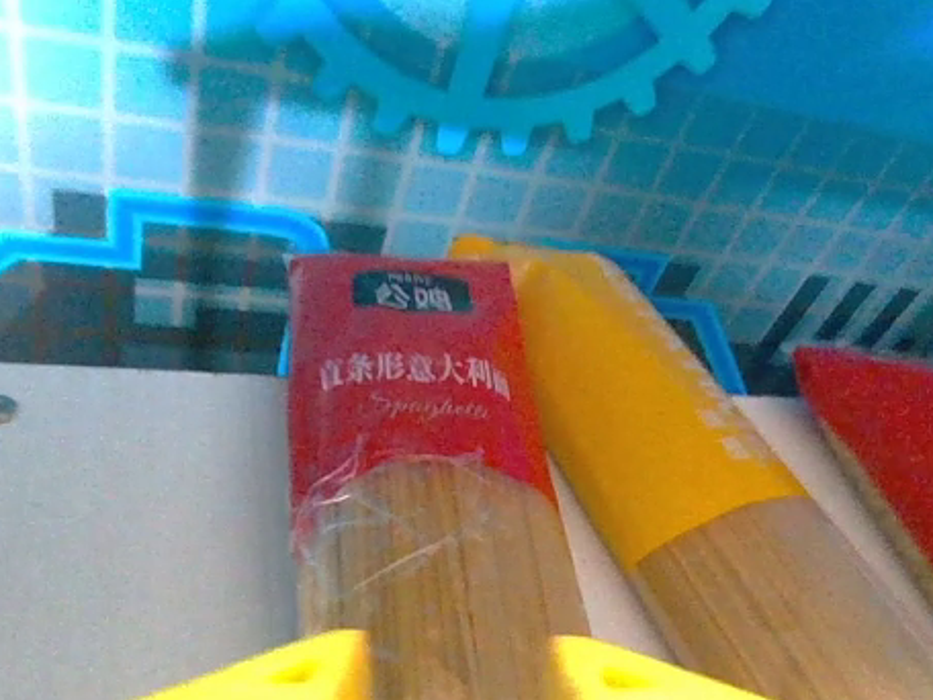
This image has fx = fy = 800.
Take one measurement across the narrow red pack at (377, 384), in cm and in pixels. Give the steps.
True size ≈ 7.7 cm
Opposite edges: (288, 395), (524, 366)
Size in pixels = √((524 - 288)² + (395 - 366)²) = 238 px
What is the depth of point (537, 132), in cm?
42.9
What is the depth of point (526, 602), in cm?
19.9
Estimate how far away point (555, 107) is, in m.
0.420
